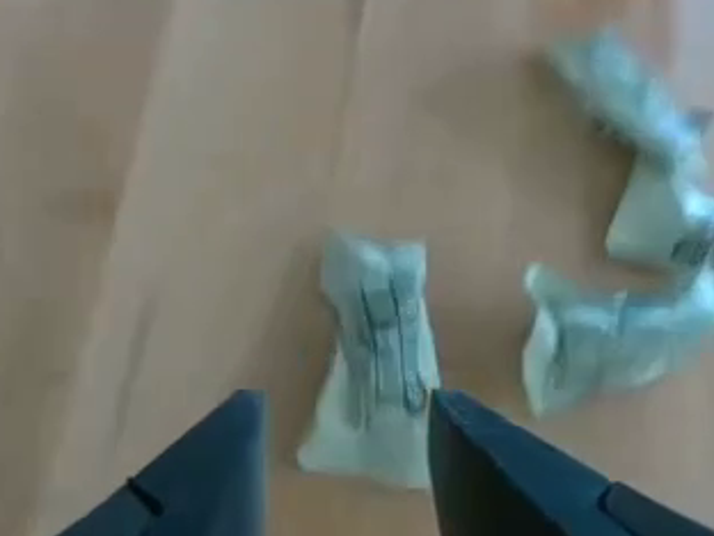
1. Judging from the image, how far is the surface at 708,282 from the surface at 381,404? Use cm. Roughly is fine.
I'd say 8 cm.
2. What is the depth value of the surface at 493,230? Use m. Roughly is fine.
About 0.18 m.
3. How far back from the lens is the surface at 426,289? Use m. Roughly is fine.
Close to 0.17 m.
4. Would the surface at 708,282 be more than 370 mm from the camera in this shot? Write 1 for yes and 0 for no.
0
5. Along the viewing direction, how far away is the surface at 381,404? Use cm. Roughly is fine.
15 cm from the camera.
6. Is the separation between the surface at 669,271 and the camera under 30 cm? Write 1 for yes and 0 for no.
1
